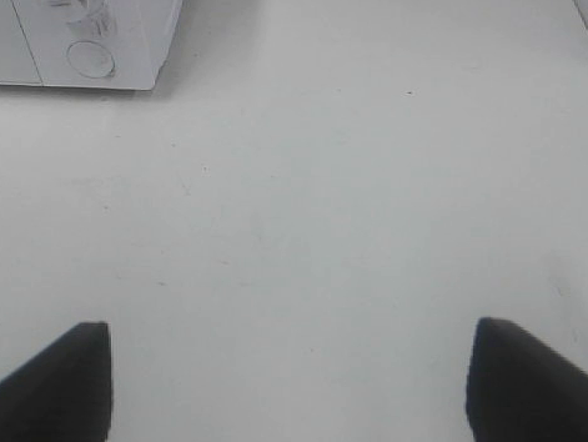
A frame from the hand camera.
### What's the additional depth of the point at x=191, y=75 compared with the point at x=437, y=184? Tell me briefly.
About 8.0 cm further away.

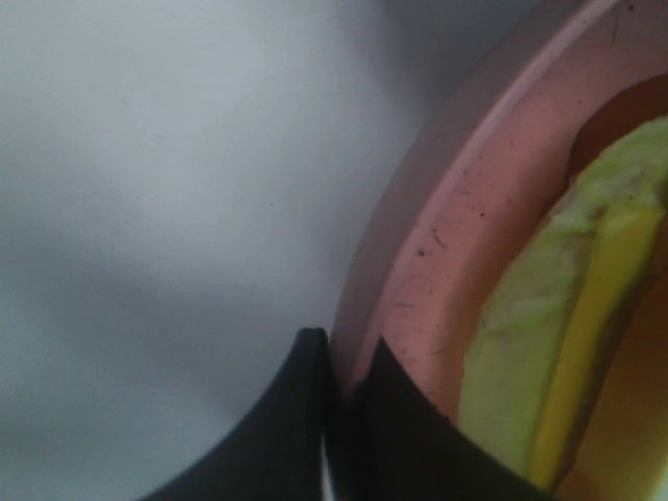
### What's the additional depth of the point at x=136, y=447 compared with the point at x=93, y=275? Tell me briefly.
About 2.9 cm further away.

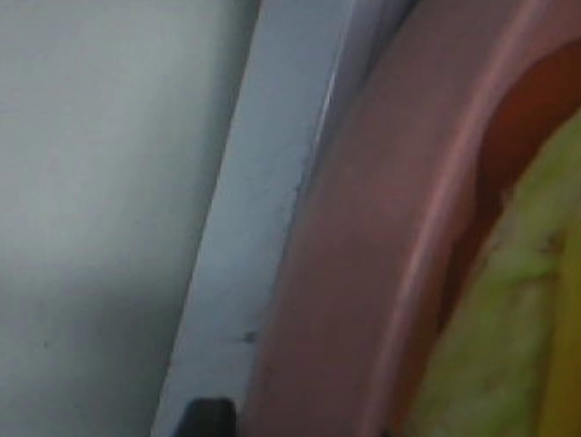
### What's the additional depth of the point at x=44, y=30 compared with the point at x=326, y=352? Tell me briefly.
About 8.2 cm further away.

